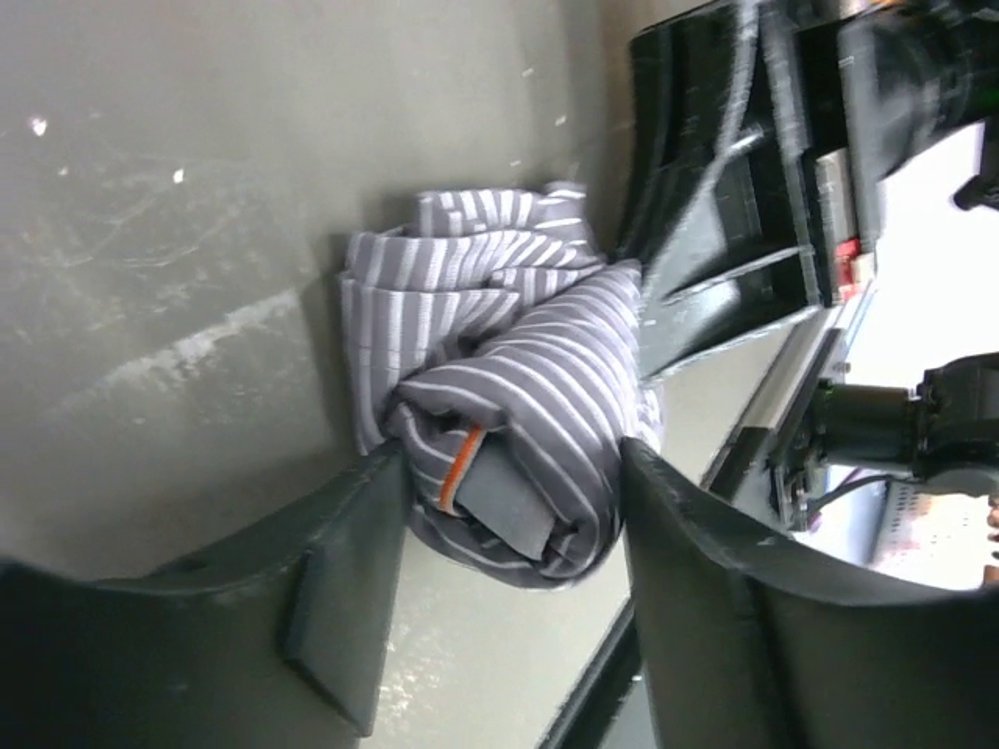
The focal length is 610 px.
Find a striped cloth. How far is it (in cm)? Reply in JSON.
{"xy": [490, 320], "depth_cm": 16.0}
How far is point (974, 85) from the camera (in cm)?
21.4
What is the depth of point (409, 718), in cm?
16.9
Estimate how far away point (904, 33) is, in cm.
20.1
